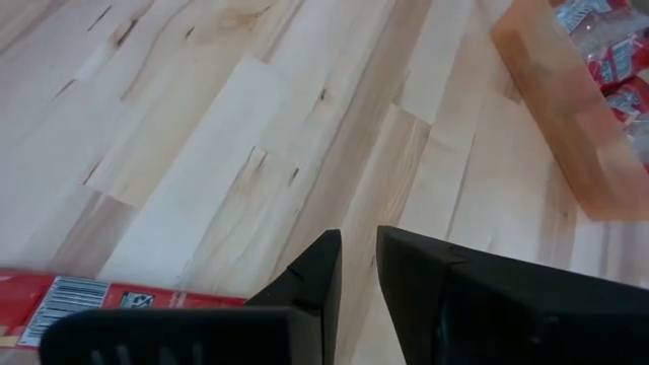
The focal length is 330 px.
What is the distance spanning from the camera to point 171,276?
0.709ft

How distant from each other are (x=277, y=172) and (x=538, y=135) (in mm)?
285

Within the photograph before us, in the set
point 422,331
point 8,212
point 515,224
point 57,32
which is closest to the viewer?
point 422,331

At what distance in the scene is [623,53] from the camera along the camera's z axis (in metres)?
0.33

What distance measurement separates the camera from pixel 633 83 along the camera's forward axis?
33.2 cm

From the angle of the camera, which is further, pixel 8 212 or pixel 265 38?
pixel 265 38

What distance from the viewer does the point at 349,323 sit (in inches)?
9.45

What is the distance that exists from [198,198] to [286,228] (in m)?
0.07

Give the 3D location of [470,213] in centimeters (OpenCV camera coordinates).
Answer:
(12.9, 2.5, 29.7)

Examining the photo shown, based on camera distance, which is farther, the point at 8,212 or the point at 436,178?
the point at 436,178

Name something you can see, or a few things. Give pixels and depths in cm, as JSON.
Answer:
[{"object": "basket wall", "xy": [568, 121], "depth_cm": 32.1}]

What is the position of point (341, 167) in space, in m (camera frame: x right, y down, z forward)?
(0.011, -0.015, 0.273)

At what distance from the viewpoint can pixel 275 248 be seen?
24.0cm

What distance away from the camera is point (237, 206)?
0.24 m

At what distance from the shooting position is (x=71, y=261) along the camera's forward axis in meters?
0.20

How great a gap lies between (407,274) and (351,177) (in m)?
0.20

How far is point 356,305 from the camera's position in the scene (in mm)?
245

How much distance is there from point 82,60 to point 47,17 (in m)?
0.04
